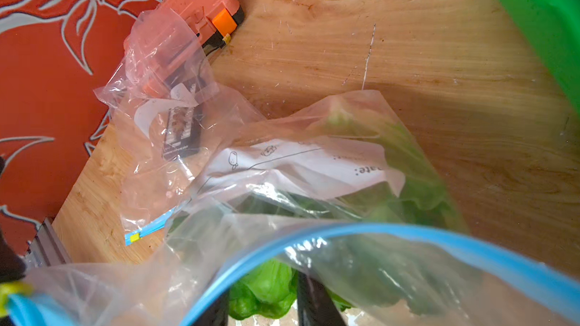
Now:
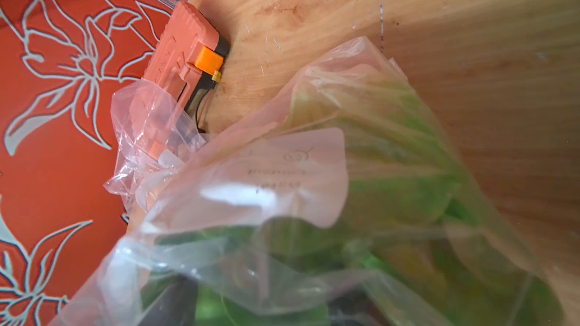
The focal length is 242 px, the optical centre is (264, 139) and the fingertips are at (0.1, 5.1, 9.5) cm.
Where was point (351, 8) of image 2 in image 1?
[354, 20]
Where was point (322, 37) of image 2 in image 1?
[327, 34]
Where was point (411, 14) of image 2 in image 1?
[392, 37]
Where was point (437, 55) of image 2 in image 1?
[402, 67]
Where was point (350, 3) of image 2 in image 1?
[354, 17]
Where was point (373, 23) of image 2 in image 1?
[367, 35]
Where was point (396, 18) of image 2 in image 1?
[383, 36]
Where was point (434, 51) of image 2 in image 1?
[401, 64]
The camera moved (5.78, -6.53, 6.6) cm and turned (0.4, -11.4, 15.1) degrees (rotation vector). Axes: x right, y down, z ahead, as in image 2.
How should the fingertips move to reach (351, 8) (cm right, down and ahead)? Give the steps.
Same point in image 1: (354, 20)
Lens distortion: small, but non-square pixels can throw off triangulation
Depth by eye ≈ 25.4 cm
Right of the camera ≈ 9.2 cm
Down from the camera ≈ -12.8 cm
Offset = (right, down, depth) - fingertips = (9.2, -12.8, 25.4) - (0.1, 5.1, 9.5) = (9.1, -17.9, 15.9) cm
Would the fingertips close on that exact spot? no
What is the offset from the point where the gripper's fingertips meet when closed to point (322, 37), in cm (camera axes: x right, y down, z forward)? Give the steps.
Same point in image 1: (327, 34)
Lens distortion: small, but non-square pixels can throw off triangulation
Depth by eye ≈ 27.5 cm
Right of the camera ≈ 6.6 cm
Down from the camera ≈ -10.8 cm
Offset = (right, down, depth) - fingertips = (6.6, -10.8, 27.5) - (0.1, 5.1, 9.5) = (6.5, -15.9, 18.0) cm
Would the fingertips close on that exact spot? no
